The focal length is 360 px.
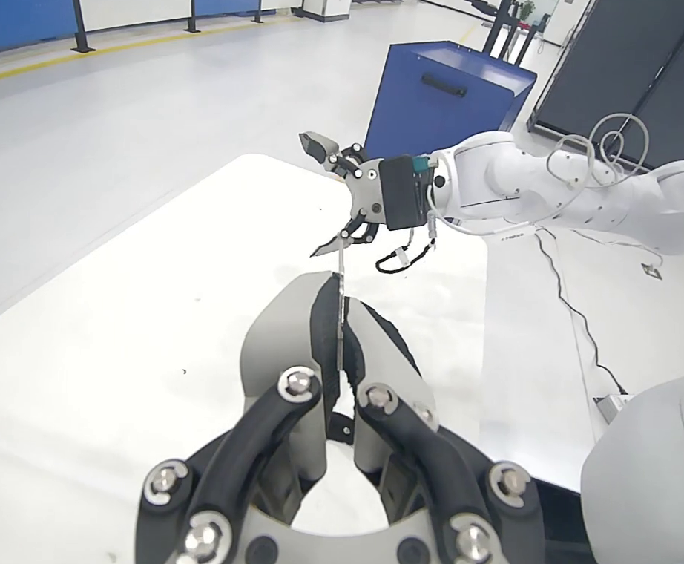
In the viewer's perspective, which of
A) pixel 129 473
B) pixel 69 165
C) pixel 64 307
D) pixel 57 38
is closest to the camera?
pixel 129 473

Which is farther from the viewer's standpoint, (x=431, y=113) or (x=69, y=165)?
(x=69, y=165)

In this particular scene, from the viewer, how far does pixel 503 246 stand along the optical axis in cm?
203.7

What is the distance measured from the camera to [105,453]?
32.5 centimetres

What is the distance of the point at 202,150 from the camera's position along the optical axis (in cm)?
206.8

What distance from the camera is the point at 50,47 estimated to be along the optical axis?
2.702 m

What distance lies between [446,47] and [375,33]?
194.09 inches

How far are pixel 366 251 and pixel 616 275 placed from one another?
2.167 meters

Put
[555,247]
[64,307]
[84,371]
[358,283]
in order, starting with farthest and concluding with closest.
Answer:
[555,247] > [358,283] > [64,307] > [84,371]

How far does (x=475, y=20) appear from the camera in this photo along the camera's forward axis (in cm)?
590.1

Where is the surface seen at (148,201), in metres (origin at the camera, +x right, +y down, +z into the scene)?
(-0.890, -0.371, 1.637)

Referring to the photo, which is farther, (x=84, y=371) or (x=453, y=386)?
(x=453, y=386)

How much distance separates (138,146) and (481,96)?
1787 mm

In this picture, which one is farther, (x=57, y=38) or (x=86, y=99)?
(x=57, y=38)

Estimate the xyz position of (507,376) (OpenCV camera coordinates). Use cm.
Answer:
(63.9, 36.5, 134.3)

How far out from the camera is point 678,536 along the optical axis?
10.56 inches

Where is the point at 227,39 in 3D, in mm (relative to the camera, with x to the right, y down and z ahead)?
(-1233, -2607, 3870)

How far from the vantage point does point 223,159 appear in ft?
6.675

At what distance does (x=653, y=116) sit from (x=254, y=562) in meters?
4.389

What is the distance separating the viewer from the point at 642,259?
2332 mm

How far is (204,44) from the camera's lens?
3586 mm

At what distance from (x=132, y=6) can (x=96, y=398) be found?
4.109 m

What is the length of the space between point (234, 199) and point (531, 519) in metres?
0.710
